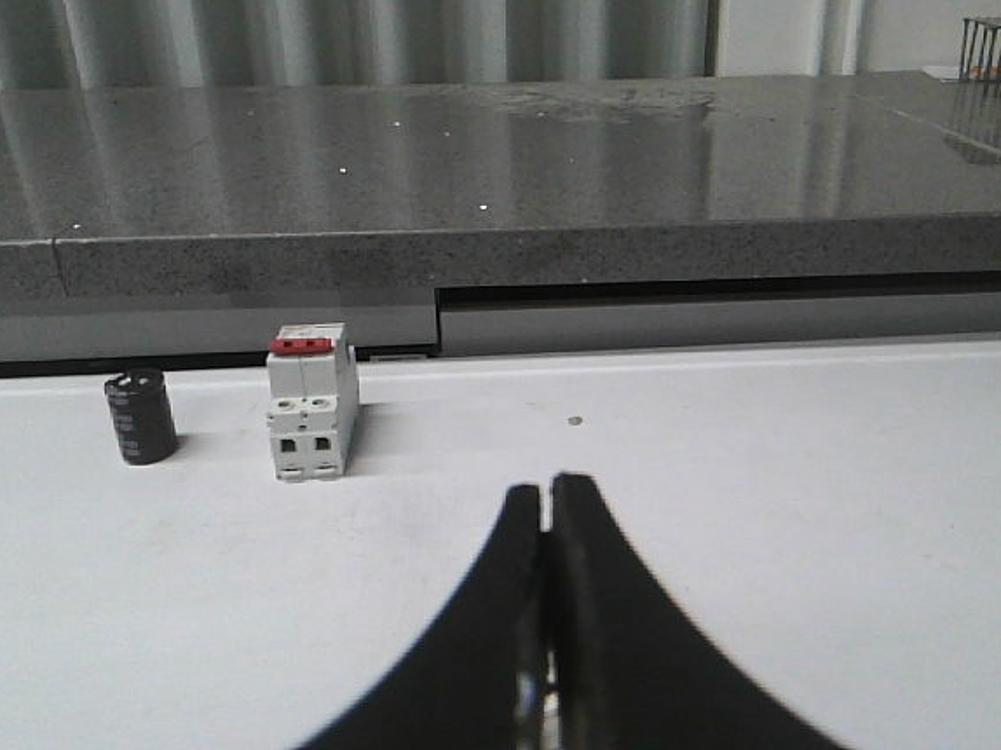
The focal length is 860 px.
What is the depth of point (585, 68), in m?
1.051
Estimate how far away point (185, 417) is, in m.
0.528
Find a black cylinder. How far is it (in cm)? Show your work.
Location: (136, 396)
Edge pixels: (131, 370), (151, 462)
Size in the image = √((151 - 131)² + (462 - 370)²) = 94 px
True size ≈ 5.2 cm
Depth = focal length × true size / size in the image = 860 × 5.2 / 94 = 47.6 cm
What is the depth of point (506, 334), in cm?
60.4
